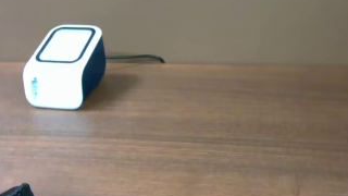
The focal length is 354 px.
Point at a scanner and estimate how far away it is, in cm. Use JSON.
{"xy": [63, 67], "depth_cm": 48.6}
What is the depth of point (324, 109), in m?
0.488
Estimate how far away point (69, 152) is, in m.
0.414
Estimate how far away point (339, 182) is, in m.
0.361
